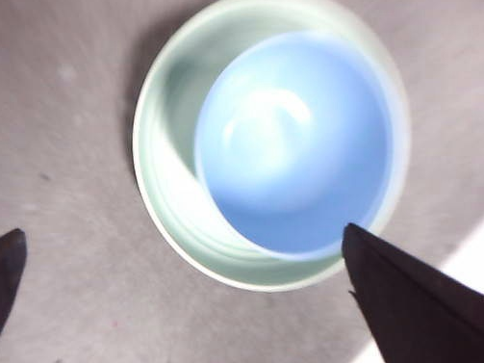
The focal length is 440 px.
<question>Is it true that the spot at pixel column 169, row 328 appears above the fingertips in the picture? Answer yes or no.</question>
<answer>No</answer>
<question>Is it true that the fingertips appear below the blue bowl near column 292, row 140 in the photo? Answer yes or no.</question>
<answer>Yes</answer>
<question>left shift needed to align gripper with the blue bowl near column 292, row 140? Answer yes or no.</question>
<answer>No</answer>
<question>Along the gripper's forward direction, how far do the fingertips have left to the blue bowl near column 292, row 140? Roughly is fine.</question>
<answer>19 cm</answer>
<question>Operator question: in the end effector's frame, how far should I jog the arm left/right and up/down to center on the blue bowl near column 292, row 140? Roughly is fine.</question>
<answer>Right: 8 cm and down: 4 cm</answer>
